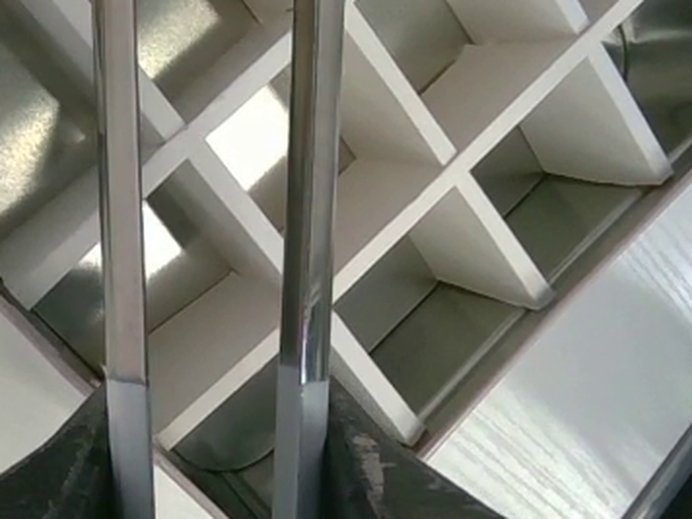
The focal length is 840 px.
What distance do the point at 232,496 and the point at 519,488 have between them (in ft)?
0.38

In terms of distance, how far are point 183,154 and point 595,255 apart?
106 mm

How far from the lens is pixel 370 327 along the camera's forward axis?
0.24 metres

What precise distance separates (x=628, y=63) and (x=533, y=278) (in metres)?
0.07

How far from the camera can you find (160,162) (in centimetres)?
16.0

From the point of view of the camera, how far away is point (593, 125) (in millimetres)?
222

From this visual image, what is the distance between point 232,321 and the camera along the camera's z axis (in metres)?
0.19

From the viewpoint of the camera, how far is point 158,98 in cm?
16.0

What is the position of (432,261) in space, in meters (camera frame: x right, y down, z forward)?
(0.023, 0.001, 0.239)

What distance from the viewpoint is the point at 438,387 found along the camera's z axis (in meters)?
0.21

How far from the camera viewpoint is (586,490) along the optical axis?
0.980ft

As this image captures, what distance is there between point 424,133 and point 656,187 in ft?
0.23

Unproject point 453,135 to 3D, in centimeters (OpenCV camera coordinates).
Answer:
(2.4, -2.9, 20.1)

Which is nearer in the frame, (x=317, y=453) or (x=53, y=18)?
(x=317, y=453)

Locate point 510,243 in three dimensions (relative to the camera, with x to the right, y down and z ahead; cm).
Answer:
(3.7, -0.3, 20.2)

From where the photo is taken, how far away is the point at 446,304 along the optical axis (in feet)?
0.78

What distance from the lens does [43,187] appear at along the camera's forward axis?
7.73 inches

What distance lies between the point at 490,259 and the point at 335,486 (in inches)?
4.73

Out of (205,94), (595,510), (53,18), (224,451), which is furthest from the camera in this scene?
(595,510)

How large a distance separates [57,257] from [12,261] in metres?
0.02

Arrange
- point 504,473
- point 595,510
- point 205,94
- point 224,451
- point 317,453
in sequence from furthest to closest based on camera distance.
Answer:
point 595,510 > point 504,473 > point 224,451 > point 205,94 > point 317,453

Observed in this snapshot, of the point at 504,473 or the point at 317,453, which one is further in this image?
the point at 504,473

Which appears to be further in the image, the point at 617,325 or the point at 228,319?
the point at 617,325
